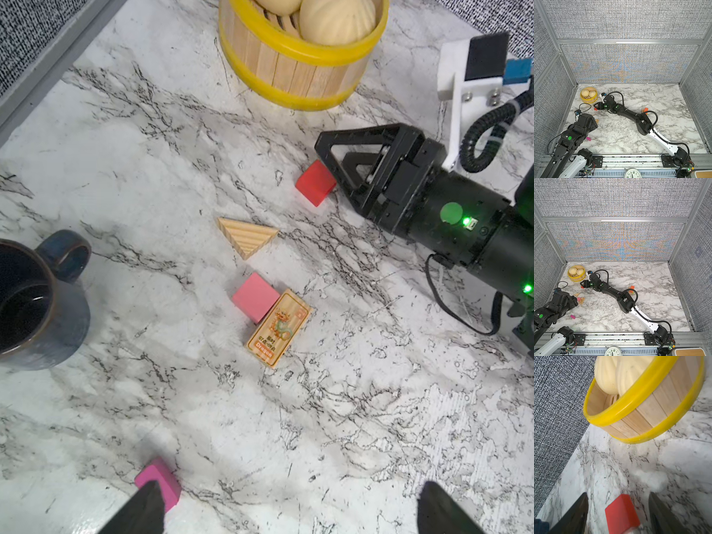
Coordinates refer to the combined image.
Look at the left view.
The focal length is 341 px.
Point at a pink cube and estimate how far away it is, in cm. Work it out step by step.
Location: (255, 296)
Opposite edges: (241, 285), (269, 310)
Span in pixels = √((269 − 241)² + (310 − 285)²) = 38 px
Physical span ≈ 3.0 cm
Depth = focal length × physical span ÷ span in pixels = 341 × 3.0 ÷ 38 = 26.9 cm
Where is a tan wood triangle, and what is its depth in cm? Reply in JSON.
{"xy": [247, 236], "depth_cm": 29.8}
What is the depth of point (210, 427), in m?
0.270
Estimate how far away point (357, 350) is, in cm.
31.5
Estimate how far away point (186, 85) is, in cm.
33.3
